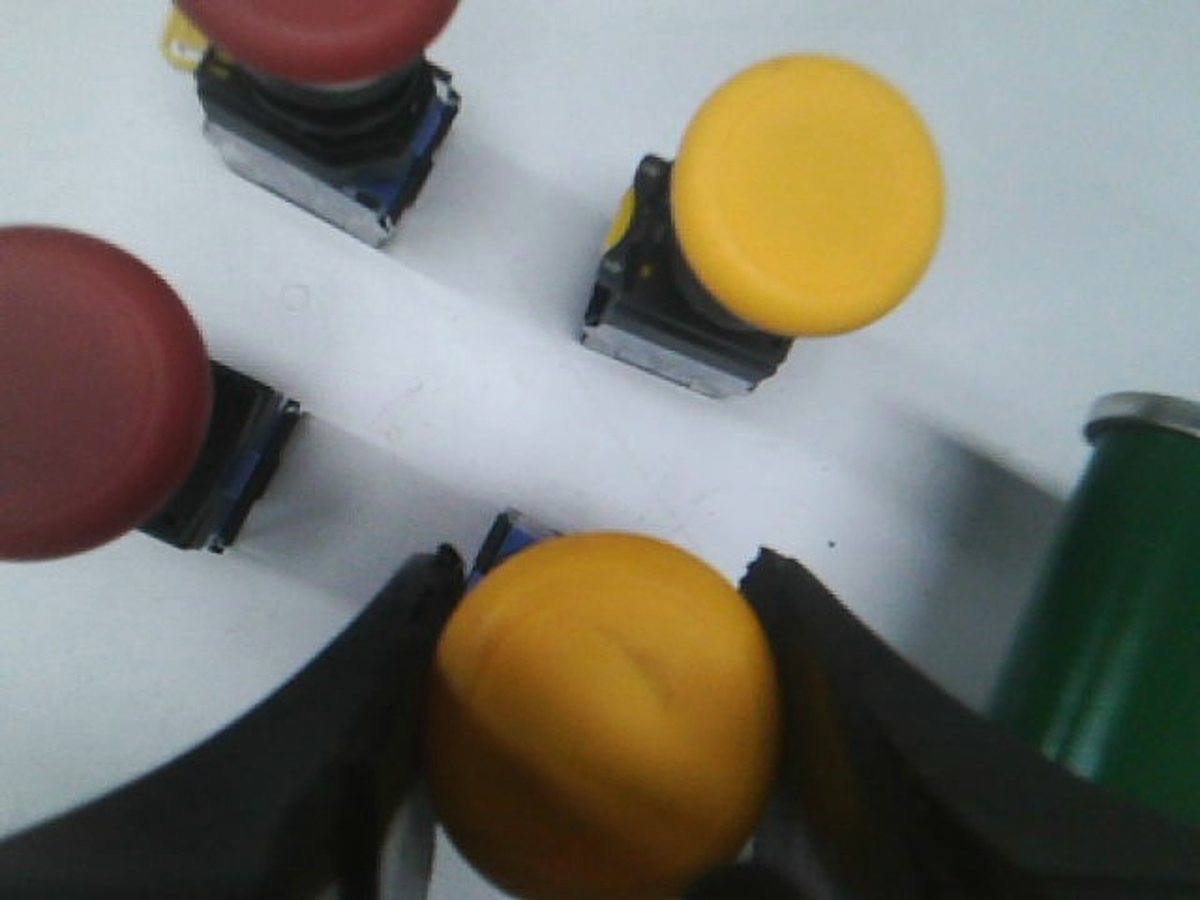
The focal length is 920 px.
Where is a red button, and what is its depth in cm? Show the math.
Position in the image: (105, 375)
Edges: (105, 244), (105, 540)
Span in pixels = 540 - 244 = 296 px
True span ~ 3.4 cm
Distance = focal length * true span / span in pixels = 920 * 3.4 / 296 = 10.6 cm
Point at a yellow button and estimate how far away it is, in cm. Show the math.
Position in the image: (807, 182)
Edges: (807, 57), (807, 334)
Span in pixels = 334 - 57 = 277 px
True span ~ 3.9 cm
Distance = focal length * true span / span in pixels = 920 * 3.9 / 277 = 13.0 cm
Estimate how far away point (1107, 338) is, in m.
0.223
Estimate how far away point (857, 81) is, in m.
0.130
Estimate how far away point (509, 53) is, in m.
0.201
